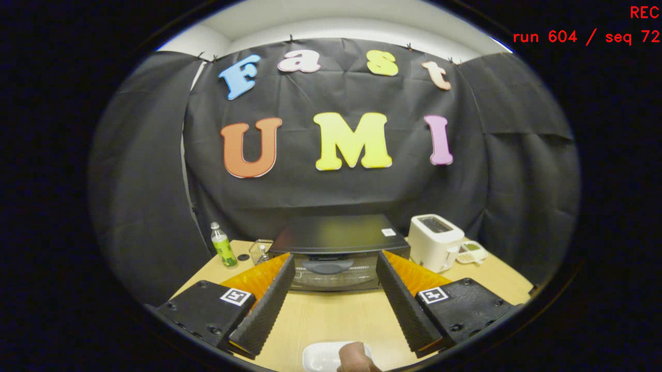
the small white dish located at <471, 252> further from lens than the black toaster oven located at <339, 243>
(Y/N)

Y

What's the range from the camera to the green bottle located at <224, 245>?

17.4 inches from the camera.

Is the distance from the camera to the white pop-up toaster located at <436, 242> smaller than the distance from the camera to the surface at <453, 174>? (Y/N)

Y

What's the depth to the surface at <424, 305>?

It's about 2.2 inches away.

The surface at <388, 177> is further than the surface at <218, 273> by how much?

My estimate is 12.0 inches.

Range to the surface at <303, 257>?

12.7 inches from the camera.

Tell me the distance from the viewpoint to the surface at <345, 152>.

Somewhere near 28.7 inches.

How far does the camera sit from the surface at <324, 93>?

Roughly 27.8 inches from the viewpoint.

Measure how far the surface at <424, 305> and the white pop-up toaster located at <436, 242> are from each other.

16.3 inches

